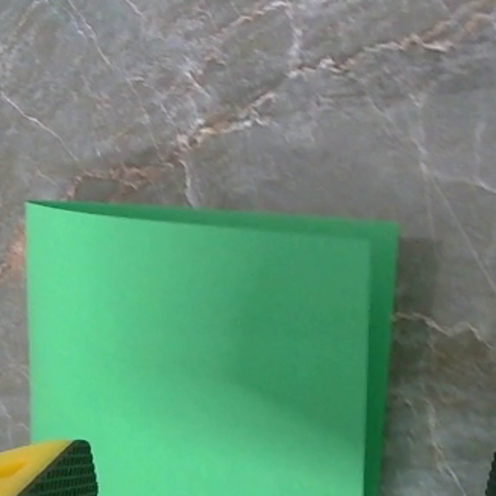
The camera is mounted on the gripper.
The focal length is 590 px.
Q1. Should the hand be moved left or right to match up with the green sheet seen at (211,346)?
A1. Left

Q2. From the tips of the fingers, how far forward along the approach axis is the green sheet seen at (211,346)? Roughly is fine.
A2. 3 centimeters

